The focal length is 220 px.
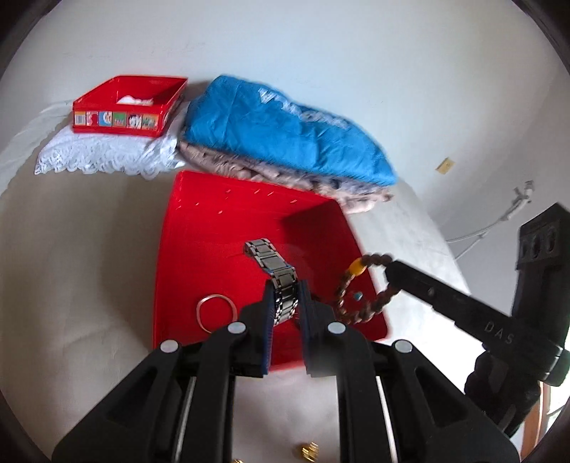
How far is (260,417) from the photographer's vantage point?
0.552ft

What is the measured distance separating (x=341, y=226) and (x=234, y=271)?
173mm

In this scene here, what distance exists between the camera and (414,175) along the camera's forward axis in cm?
87.2

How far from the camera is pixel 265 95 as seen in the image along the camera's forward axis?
39.3cm

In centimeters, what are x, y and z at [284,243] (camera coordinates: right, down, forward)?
(-0.3, 1.4, 33.5)

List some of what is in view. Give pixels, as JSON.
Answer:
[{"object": "metal watch band", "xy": [276, 281]}]

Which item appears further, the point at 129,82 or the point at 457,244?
the point at 457,244

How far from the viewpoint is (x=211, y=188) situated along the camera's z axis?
28.3 cm

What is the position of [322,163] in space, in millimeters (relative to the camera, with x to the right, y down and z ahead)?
(70, -135, 400)

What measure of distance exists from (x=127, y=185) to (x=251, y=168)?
220mm

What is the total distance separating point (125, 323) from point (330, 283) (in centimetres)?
27.9

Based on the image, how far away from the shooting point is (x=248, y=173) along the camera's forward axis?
0.383 metres

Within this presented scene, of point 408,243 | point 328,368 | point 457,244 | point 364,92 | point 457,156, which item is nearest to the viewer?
point 328,368

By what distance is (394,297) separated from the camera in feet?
1.183

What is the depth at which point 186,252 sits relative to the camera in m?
0.257

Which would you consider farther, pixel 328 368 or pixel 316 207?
pixel 316 207

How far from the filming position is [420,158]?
2.607 ft

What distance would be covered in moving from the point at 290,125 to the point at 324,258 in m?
0.251
